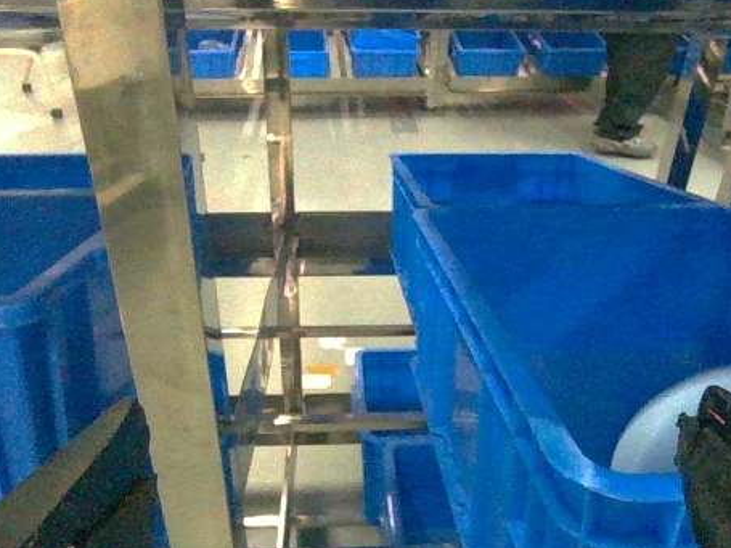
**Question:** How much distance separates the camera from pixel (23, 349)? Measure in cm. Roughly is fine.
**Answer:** 41 cm

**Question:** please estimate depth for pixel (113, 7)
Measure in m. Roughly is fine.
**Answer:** 0.23 m

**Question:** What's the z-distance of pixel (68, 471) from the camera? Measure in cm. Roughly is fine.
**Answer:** 8 cm

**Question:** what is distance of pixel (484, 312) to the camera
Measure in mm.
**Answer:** 394 mm

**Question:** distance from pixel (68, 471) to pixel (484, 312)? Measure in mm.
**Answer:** 331 mm

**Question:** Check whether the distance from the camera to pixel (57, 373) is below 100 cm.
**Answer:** yes

